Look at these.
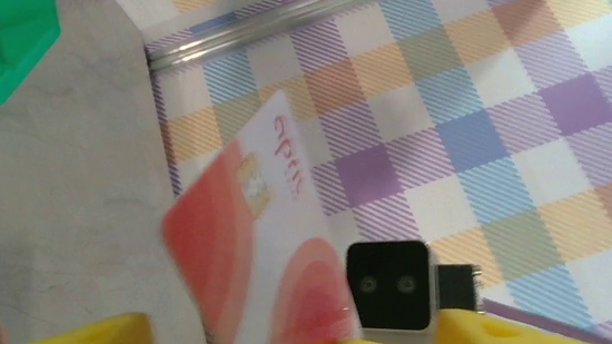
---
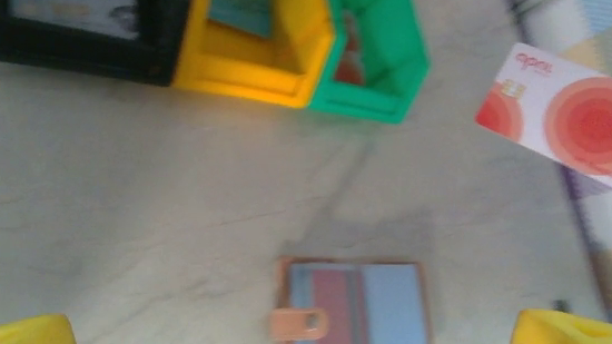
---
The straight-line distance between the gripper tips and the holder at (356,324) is 293 millimeters.
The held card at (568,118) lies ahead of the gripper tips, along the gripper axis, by 161 millimeters.
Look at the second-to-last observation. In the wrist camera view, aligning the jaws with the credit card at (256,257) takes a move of 7 millimeters to the left and 21 millimeters up.
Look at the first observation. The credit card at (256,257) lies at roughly 83 millimeters from the camera.
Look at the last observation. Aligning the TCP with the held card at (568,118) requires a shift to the right.
